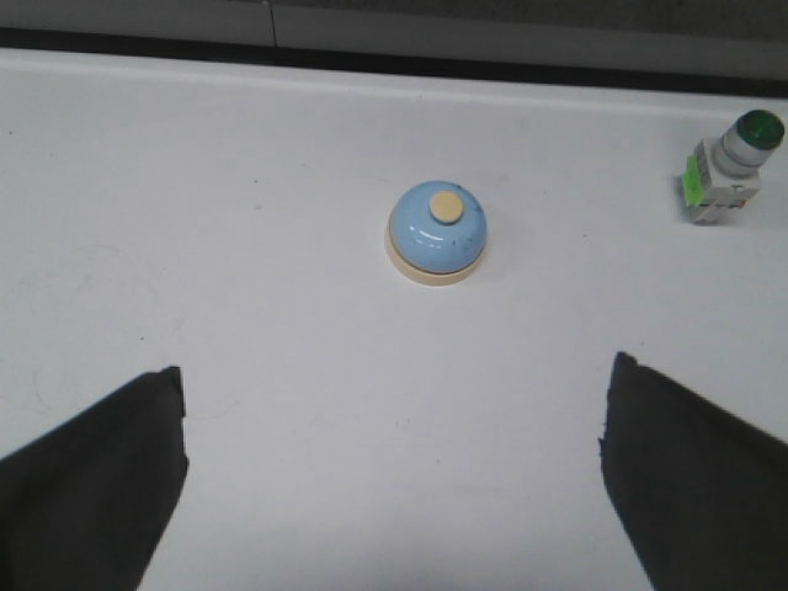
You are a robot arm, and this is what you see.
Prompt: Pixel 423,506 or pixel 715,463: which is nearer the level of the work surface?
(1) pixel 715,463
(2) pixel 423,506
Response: (2) pixel 423,506

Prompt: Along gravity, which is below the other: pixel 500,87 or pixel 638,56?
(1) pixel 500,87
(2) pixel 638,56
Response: (1) pixel 500,87

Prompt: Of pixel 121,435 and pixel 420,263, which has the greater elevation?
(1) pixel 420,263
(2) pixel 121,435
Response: (2) pixel 121,435

